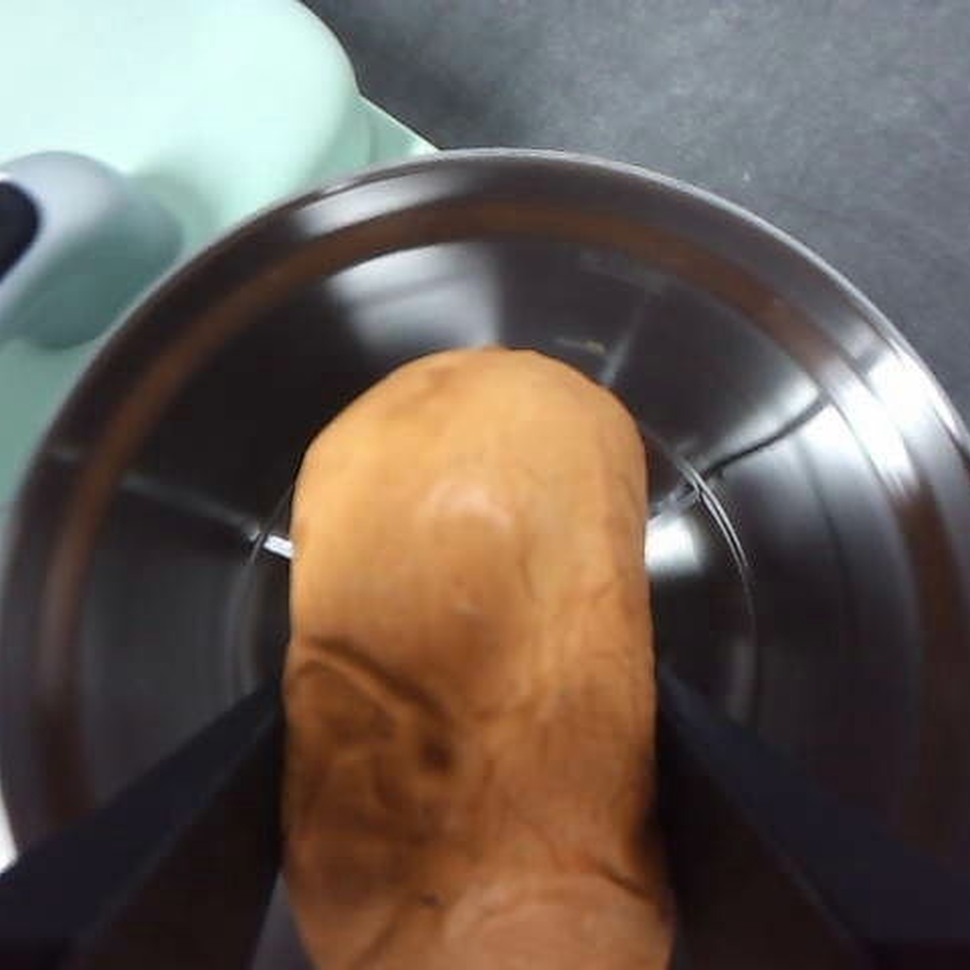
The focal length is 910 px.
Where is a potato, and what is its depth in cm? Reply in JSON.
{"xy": [471, 702], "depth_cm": 9.9}
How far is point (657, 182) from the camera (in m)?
0.14
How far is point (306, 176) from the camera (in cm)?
19.9
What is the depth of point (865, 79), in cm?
30.1
